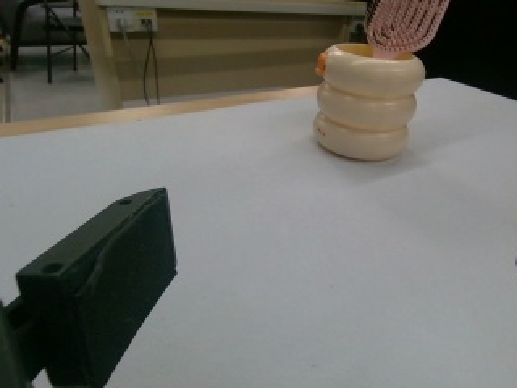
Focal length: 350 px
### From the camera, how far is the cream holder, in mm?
326 mm.

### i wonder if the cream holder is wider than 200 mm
Nope.

